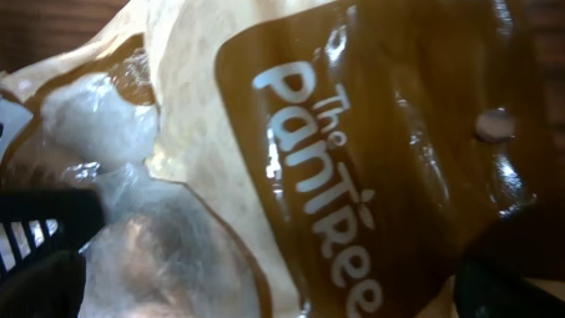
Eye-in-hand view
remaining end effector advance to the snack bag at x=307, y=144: 18 millimetres
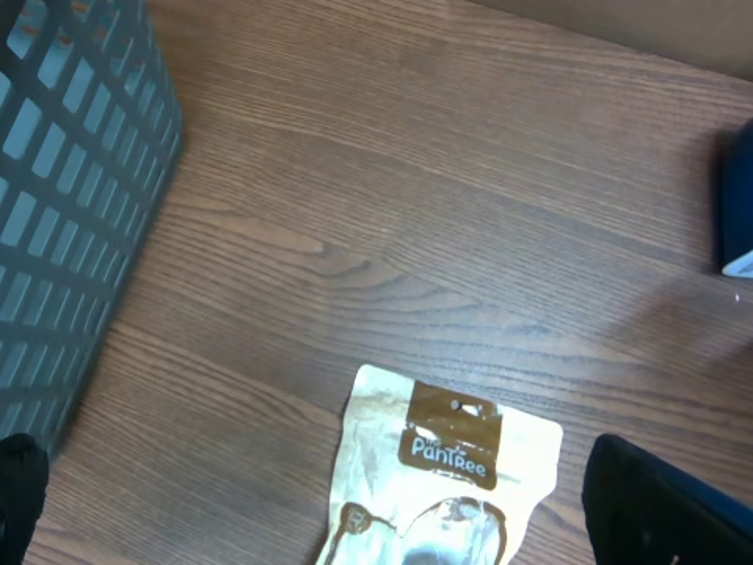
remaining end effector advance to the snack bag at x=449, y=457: 201 millimetres
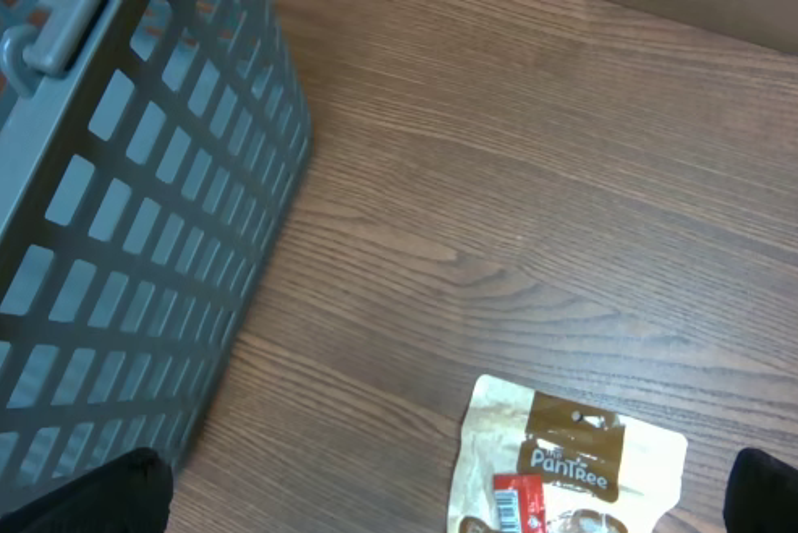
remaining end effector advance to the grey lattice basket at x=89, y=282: 125 millimetres
